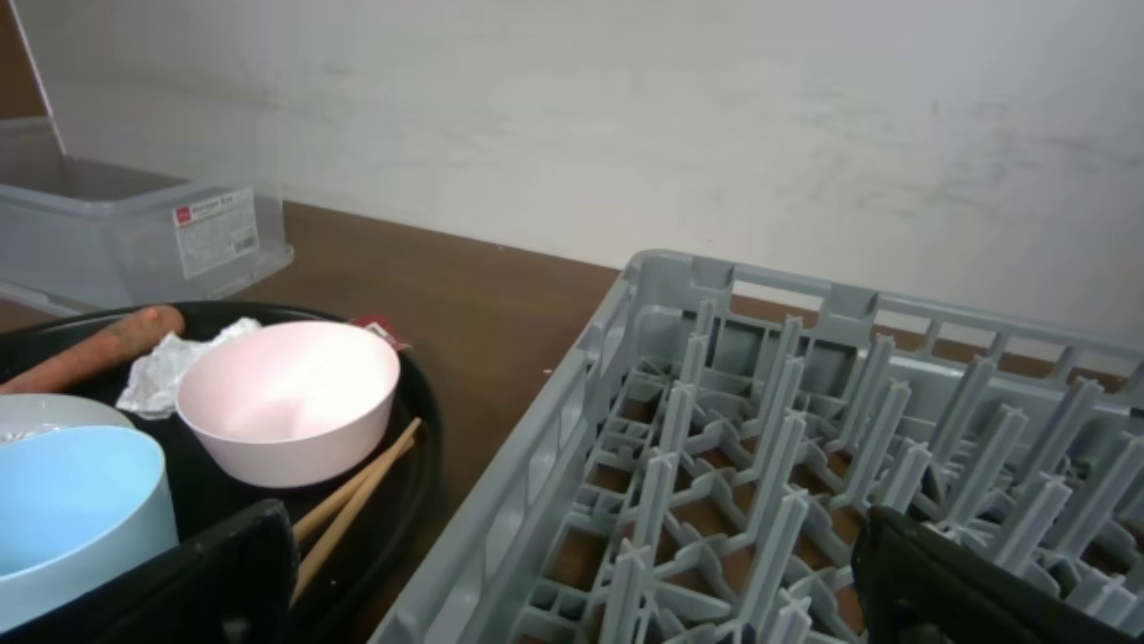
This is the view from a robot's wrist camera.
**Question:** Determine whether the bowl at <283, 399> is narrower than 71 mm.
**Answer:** no

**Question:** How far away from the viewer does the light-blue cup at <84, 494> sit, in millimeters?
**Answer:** 240 mm

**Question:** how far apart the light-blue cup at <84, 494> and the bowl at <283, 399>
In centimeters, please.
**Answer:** 14 cm

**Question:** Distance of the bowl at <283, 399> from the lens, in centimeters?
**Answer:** 38 cm

